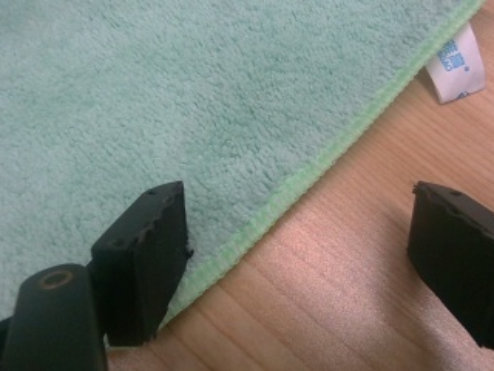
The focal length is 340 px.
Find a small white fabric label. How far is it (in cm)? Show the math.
Pixel: (454, 68)
Opposite edges: (431, 75), (479, 54)
Size in the image = sqrt((479 - 431)^2 + (75 - 54)^2) = 52 px
Actual size ≈ 2.0 cm
Depth = focal length * actual size / size in the image = 340 * 2.0 / 52 = 13.1 cm
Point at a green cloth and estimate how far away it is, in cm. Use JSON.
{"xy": [115, 96], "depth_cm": 11.6}
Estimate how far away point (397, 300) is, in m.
0.099
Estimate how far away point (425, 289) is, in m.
0.100
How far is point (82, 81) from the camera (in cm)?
12.0
